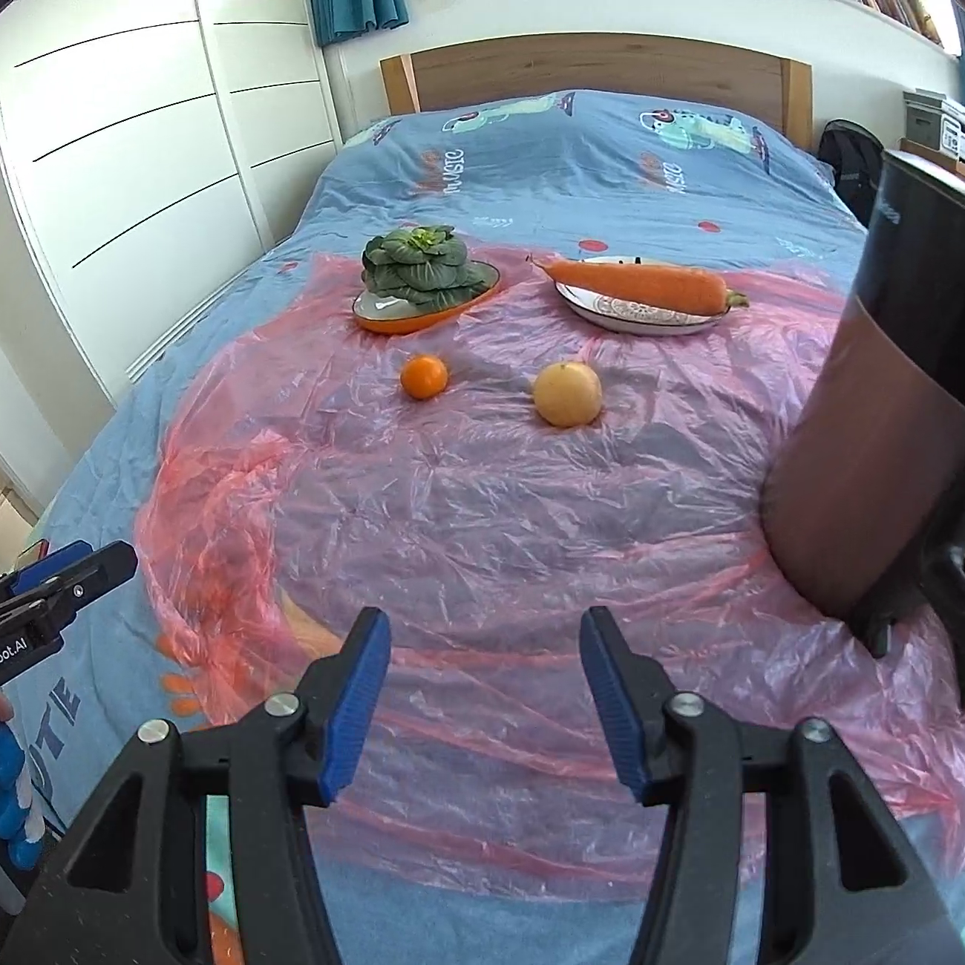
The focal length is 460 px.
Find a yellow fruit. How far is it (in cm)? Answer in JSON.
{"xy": [569, 396], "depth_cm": 31.2}
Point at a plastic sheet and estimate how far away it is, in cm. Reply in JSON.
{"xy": [309, 494], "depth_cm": 31.1}
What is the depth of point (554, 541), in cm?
25.9
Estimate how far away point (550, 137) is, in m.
0.818
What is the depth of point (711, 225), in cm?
60.8
